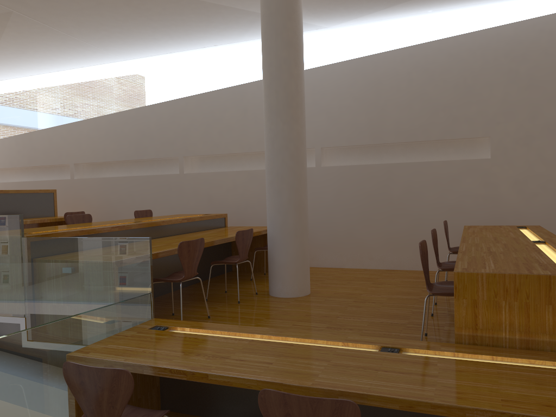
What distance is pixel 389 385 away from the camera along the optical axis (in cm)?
201

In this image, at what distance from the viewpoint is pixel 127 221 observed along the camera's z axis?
17.4ft

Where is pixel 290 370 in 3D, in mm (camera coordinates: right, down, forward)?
(56, 745, 2220)

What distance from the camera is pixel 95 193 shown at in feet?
26.5

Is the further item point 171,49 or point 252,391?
point 171,49

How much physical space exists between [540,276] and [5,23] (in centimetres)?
683

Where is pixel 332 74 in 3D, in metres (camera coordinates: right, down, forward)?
(0.73, -1.79, 6.46)

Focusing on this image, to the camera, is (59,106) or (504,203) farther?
(59,106)

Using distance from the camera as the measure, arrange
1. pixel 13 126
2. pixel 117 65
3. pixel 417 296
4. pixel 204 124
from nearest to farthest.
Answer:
pixel 417 296
pixel 204 124
pixel 117 65
pixel 13 126

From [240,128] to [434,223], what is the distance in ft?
9.86

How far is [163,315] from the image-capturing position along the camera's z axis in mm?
4238

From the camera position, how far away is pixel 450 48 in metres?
5.89

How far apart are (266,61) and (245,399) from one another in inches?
126

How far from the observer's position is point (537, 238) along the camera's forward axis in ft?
13.5

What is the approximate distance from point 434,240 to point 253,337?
2027mm

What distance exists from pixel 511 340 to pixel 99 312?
7.44 feet

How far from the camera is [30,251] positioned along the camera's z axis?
3.55 metres

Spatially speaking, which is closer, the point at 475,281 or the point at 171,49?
the point at 475,281

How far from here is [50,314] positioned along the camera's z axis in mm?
3512

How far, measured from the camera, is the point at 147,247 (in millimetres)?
3238

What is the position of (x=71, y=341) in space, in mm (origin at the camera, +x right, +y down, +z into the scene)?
(-1139, 735, 2654)

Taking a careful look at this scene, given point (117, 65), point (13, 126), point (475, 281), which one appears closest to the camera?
point (475, 281)

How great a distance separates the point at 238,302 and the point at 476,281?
259cm
